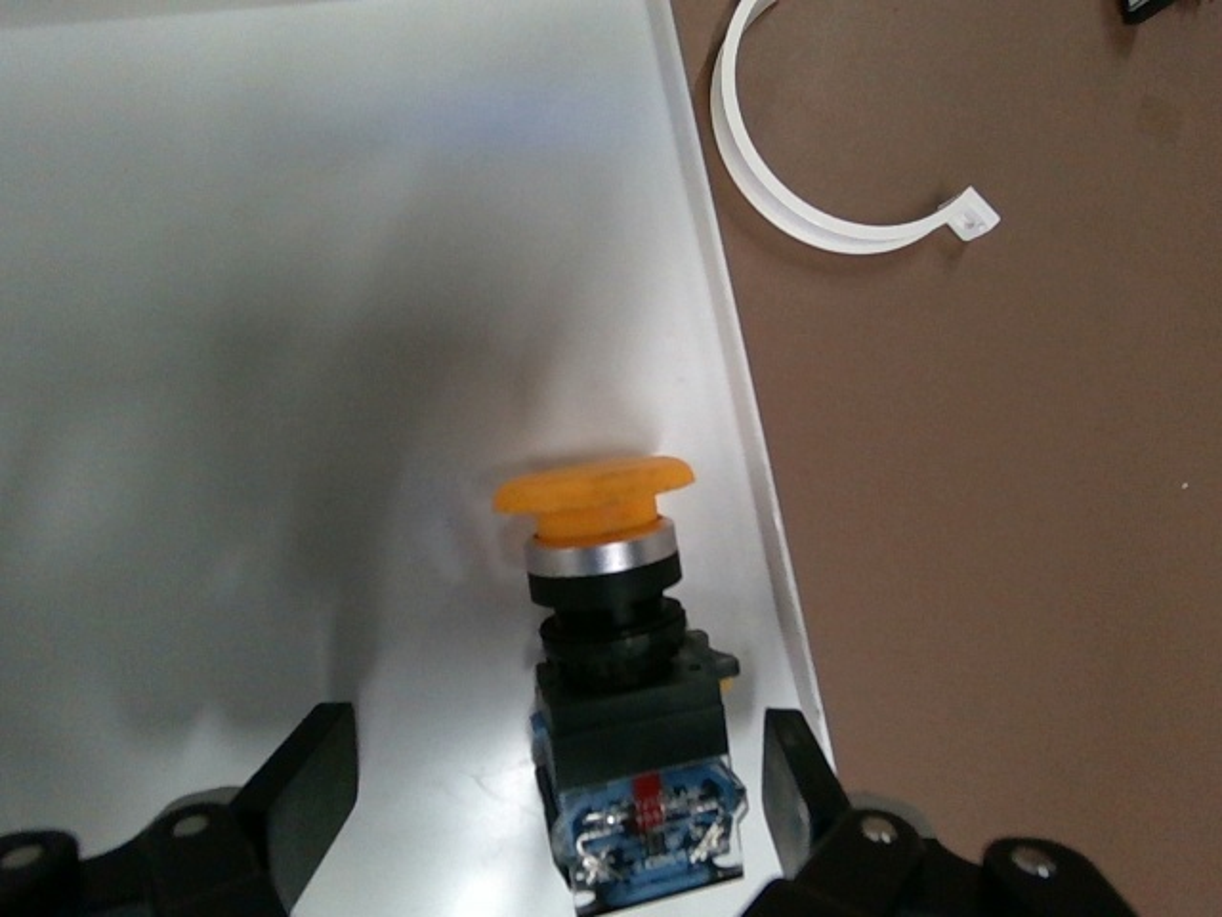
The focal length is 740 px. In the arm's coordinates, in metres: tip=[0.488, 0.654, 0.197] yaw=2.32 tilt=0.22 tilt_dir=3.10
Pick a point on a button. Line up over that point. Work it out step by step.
Button: pixel (615, 671)
Spot straight below the gripper: (567, 730)
Error right in the picture: about 0.006 m
Error up in the picture: about 0.020 m
Picture right, in the arm's axes = (cos(yaw), sin(yaw)) = (cos(2.32), sin(2.32)) = (-0.681, 0.732)
Picture up, in the arm's axes = (-sin(yaw), cos(yaw)) = (-0.732, -0.681)
Move = error right * picture right + error up * picture up = 0.006 * (-0.681, 0.732) + 0.020 * (-0.732, -0.681) = (-0.019, -0.009) m
Goal = tip + move = (0.488, 0.654) + (-0.019, -0.009) = (0.469, 0.645) m
Distance to move = sqrt((-0.019)^2 + (-0.009)^2) = 0.021 m
Lined up before moving (within 0.02 m)? 0.021 >= 0.02, so no
